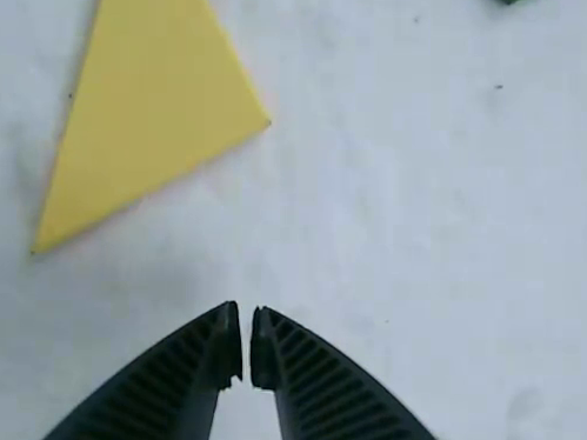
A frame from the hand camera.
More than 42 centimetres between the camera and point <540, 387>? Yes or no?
No
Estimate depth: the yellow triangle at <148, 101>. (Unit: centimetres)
About 14.5 centimetres from the camera.
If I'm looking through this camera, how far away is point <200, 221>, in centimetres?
Close to 15.3 centimetres.
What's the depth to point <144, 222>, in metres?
Looks like 0.150 metres.
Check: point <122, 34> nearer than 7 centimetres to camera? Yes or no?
No
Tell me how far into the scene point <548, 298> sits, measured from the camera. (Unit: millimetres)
The camera is 178 millimetres from point <548, 298>.
